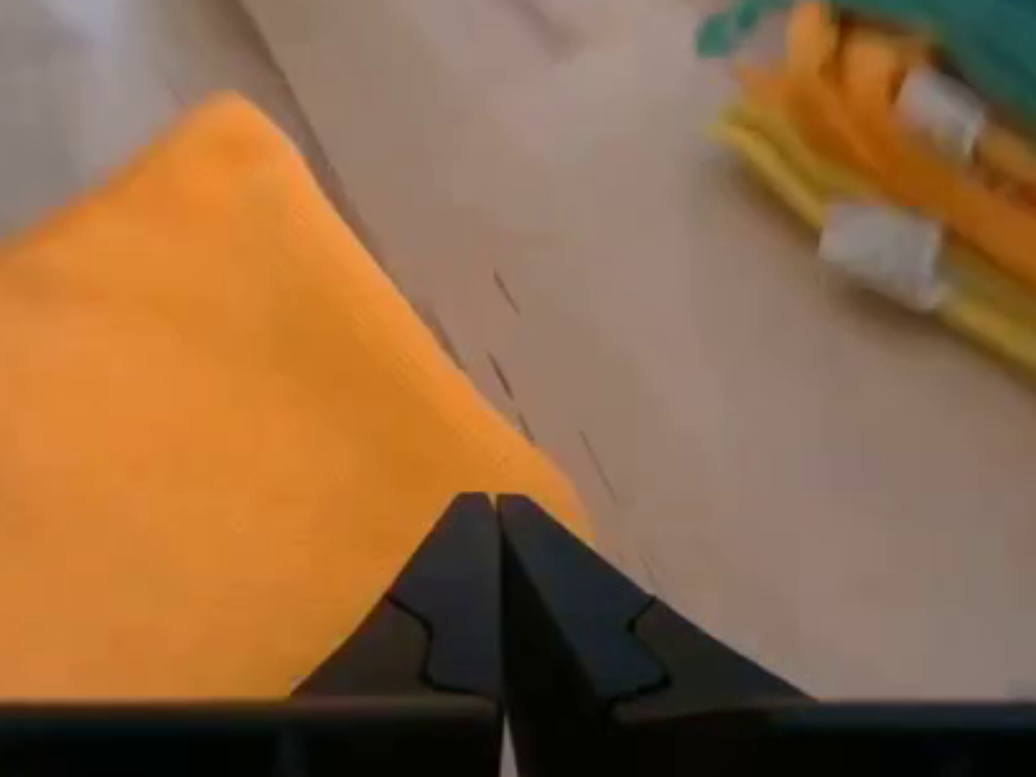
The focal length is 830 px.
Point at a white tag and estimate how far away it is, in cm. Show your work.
Location: (882, 240)
Endpoints: (827, 221), (938, 273)
Apparent size = √((938 − 827)² + (273 − 221)²) = 123 px
Actual size ≈ 2.1 cm
Depth = focal length × actual size / apparent size = 830 × 2.1 / 123 = 14.2 cm
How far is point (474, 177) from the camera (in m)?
0.20
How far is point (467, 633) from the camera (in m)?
0.07
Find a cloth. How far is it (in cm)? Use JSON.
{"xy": [85, 485], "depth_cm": 15.8}
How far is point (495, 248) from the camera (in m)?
0.19
